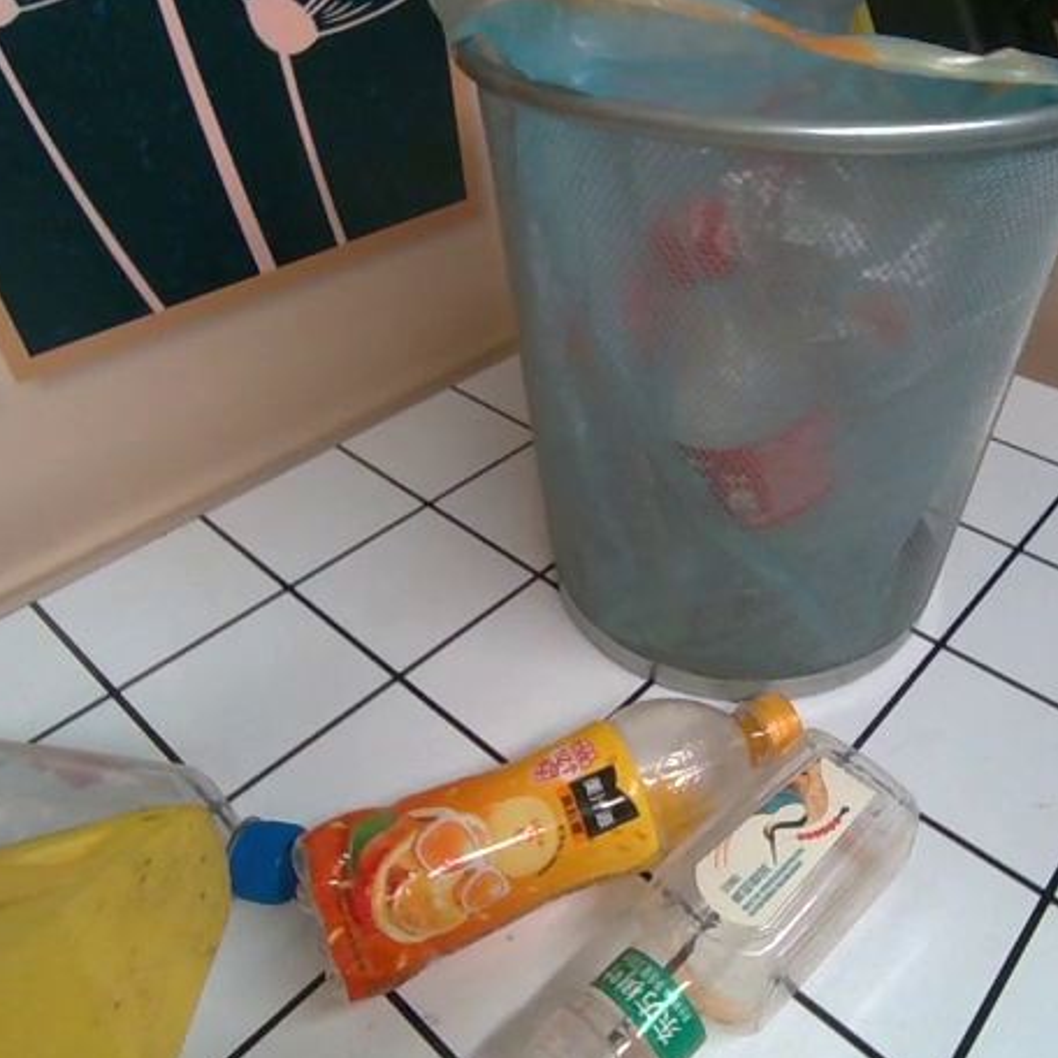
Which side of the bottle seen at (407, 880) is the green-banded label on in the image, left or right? right
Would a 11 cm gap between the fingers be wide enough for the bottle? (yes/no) yes
